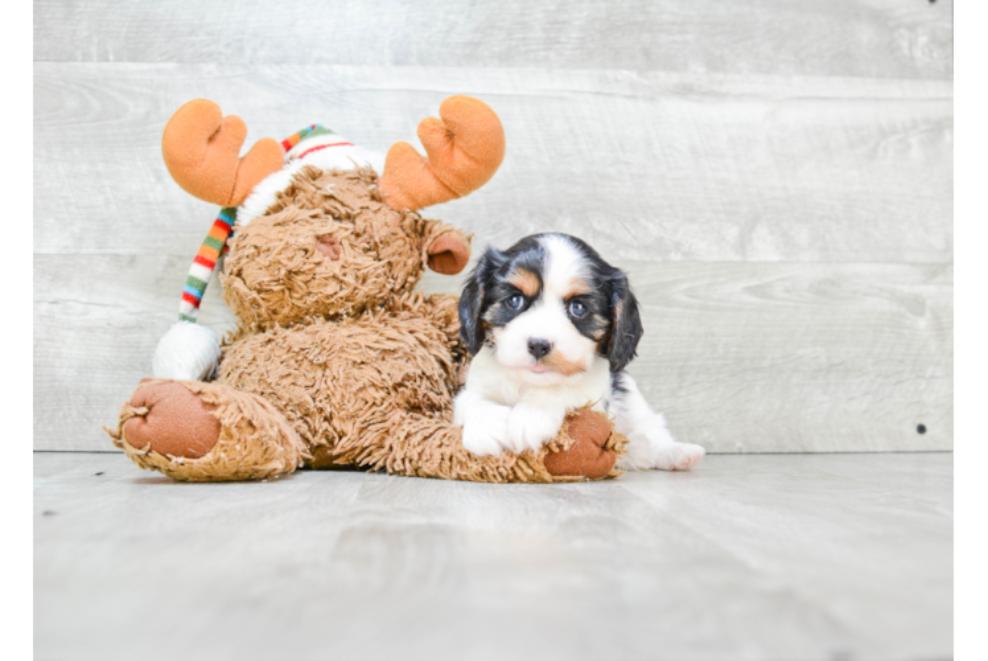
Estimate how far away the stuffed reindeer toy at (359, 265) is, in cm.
75.1
